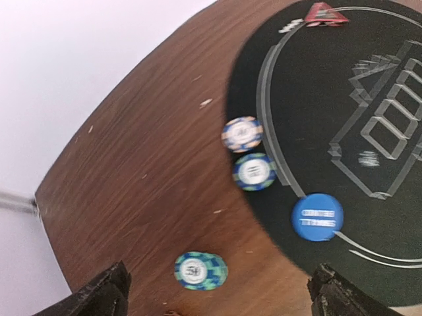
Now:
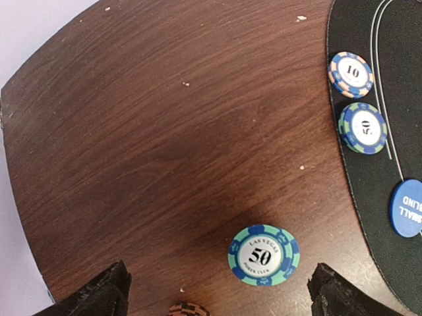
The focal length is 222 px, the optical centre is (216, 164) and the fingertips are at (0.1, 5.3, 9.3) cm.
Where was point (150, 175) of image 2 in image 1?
[135, 235]
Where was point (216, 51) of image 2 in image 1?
[156, 149]
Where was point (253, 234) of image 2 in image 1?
[186, 258]
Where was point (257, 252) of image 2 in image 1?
[191, 268]
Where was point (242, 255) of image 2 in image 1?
[183, 271]
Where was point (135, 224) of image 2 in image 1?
[132, 266]
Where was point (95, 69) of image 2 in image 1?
[93, 174]
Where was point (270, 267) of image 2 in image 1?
[201, 277]
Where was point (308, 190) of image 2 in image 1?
[225, 225]
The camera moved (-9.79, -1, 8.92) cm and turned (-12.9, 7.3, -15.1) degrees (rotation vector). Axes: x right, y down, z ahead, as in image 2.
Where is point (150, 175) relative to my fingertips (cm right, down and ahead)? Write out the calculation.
Same point in image 1: (135, 235)
Lens distortion: too large to triangulate
Depth: about 16.4 cm
Right of the camera: about -5.1 cm
Down from the camera: about 0.8 cm
From the fingertips = (right, down, depth) - fingertips = (-5.1, 0.8, 16.4) - (0.1, 5.3, 9.3) = (-5.2, -4.5, 7.1) cm
If I closed now, would that point be between the fingertips? no
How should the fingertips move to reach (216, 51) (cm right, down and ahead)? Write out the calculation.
Same point in image 1: (156, 149)
Lens distortion: large, but it has little effect on this depth
Corrected for the turn = (156, 149) rotated by (12.9, -7.3, 15.1) degrees = (134, 75)
Parallax in x = 134 - 216 = -82 px
Pixels from centre = 134 - 216 = -82 px
Depth = (focal length * move right - pixels from centre * move ahead) / parallax = (222 * (-9.79) - (-82) * 8.92) / (-82) = (-2173.38 - (-731.44)) / (-82) = -1441.94 / (-82) = 17.6 cm
Right of the camera: about 0.0 cm
Down from the camera: about -9.9 cm
From the fingertips = (right, down, depth) - fingertips = (0.0, -9.9, 17.6) - (0.1, 5.3, 9.3) = (-0.1, -15.2, 8.3) cm
If I closed now, would that point be between the fingertips? no
